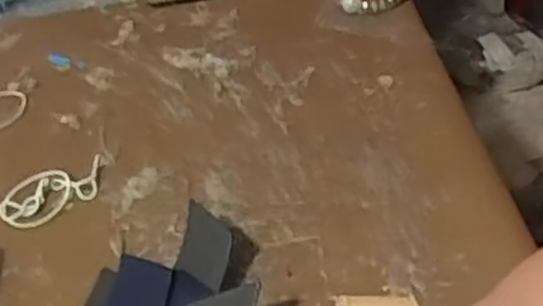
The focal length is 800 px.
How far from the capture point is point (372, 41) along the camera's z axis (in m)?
0.527

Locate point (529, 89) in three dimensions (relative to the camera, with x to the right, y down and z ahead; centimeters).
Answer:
(43.4, -10.6, 130.1)

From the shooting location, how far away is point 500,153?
1.175 m

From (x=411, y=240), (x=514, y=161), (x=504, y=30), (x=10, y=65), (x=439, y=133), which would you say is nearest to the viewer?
(x=411, y=240)

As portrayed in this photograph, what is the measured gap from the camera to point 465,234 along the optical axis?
40.1cm

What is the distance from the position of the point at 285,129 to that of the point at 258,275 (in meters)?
0.107

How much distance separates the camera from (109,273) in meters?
0.406

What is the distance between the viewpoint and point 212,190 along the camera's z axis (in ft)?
1.484

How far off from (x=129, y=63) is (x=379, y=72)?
0.564ft

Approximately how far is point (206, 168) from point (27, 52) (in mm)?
199

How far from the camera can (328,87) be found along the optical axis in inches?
19.87

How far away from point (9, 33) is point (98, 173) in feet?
0.672

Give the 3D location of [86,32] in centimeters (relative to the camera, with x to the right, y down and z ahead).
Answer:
(-13.4, -8.9, 60.2)

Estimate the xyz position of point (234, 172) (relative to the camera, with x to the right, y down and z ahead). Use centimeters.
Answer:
(-2.0, 1.1, 46.1)

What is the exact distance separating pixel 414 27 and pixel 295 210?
17.7cm

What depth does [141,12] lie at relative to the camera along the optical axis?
1.972 ft

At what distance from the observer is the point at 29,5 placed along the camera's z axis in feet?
2.117

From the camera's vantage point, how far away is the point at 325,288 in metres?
0.390

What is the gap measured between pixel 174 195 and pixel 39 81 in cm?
16.3

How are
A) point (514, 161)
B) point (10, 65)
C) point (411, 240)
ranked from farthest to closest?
1. point (514, 161)
2. point (10, 65)
3. point (411, 240)

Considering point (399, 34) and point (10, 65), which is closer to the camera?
point (399, 34)

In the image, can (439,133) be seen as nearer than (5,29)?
Yes
